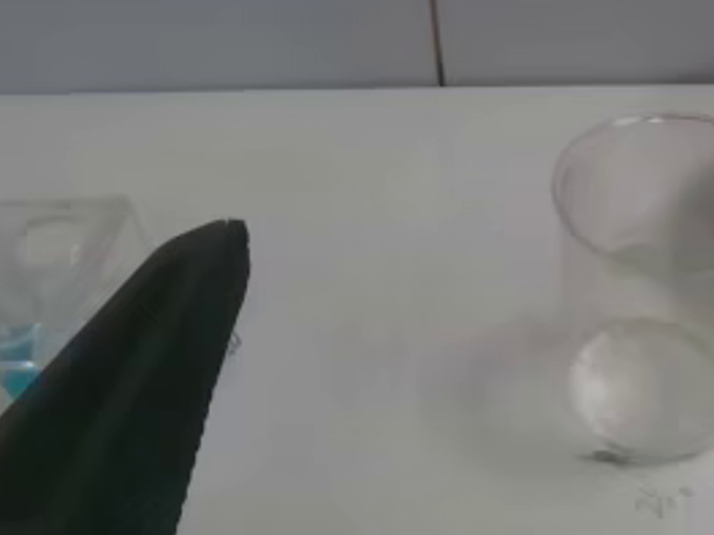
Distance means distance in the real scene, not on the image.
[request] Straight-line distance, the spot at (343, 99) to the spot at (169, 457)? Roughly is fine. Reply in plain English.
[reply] The direct distance between the spot at (343, 99) and the spot at (169, 457) works out to 42 centimetres.
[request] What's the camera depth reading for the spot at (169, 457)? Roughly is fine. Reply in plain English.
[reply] From the viewpoint of this photo, the spot at (169, 457) is 10 centimetres away.
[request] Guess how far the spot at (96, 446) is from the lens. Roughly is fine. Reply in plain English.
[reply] From the lens, the spot at (96, 446) is about 9 centimetres away.
